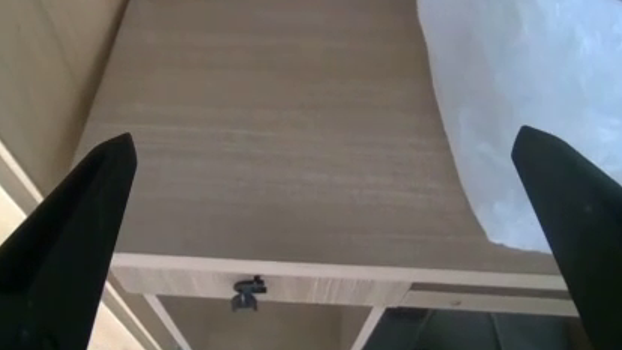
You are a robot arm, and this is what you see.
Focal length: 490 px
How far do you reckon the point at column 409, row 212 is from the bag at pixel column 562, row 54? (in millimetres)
179 mm

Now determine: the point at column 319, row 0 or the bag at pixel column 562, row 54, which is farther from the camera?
the point at column 319, row 0

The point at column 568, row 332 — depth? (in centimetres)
111.0 cm

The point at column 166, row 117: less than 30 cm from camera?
no

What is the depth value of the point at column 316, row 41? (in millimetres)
545 mm

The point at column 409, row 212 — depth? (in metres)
0.436 m

